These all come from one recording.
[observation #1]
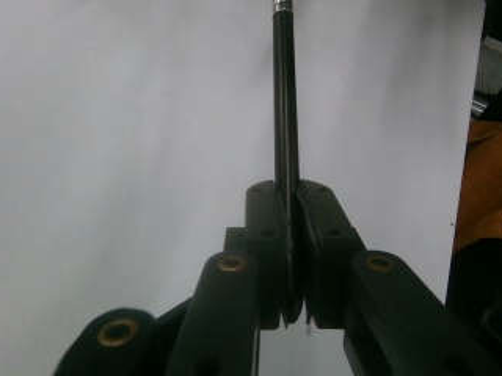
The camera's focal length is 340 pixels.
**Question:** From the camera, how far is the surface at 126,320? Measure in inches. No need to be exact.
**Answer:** 2 inches

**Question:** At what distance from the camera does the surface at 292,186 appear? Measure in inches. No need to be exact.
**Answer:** 4 inches

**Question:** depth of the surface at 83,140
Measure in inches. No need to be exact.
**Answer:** 7 inches

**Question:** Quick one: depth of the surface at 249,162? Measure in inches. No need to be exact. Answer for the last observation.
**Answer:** 8 inches

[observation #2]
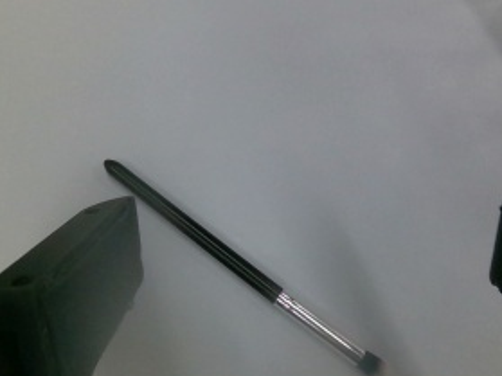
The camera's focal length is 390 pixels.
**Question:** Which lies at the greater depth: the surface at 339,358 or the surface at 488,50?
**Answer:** the surface at 488,50

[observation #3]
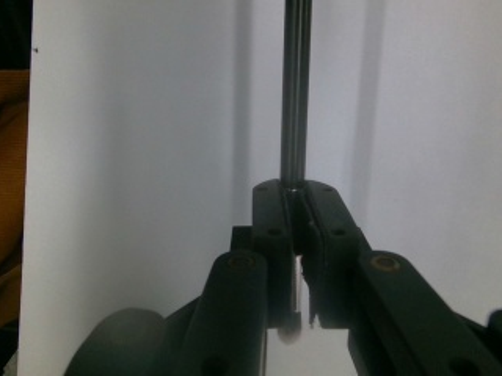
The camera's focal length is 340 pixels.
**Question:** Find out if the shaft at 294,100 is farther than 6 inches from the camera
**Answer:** no

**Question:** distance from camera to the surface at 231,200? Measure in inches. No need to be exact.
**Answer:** 7 inches

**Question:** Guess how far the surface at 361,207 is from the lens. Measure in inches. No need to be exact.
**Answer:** 7 inches

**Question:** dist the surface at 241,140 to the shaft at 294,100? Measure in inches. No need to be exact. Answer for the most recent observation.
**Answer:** 3 inches

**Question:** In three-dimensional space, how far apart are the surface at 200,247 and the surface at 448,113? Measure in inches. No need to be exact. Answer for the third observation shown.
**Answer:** 5 inches

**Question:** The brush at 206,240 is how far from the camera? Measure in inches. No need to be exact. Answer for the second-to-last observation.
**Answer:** 7 inches

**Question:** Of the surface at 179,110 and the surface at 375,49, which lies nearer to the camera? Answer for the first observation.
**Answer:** the surface at 179,110

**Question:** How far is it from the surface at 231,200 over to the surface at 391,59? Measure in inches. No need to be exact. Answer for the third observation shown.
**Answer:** 4 inches

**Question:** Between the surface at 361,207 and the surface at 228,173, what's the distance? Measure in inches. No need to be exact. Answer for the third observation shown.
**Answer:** 3 inches

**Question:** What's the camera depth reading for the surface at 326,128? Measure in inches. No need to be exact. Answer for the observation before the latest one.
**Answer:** 7 inches

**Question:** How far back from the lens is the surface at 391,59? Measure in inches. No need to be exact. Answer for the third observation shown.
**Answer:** 6 inches

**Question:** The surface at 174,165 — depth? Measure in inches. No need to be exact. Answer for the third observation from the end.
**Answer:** 8 inches

